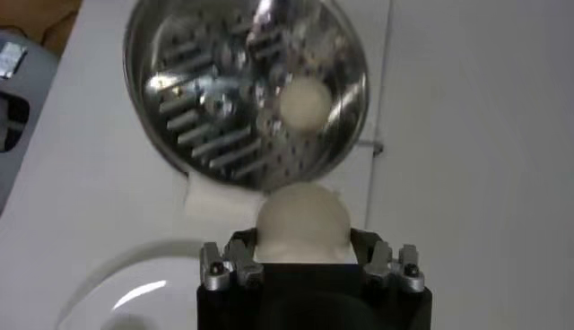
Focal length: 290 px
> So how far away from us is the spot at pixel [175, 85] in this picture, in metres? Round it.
I'd estimate 0.38m.
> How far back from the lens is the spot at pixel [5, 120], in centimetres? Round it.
Its depth is about 83cm.
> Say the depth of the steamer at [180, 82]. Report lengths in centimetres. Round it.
The depth is 38cm.
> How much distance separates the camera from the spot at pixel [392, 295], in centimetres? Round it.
Its depth is about 14cm.
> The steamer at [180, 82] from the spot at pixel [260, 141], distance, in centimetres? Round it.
Around 13cm.
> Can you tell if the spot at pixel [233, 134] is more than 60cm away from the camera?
nope
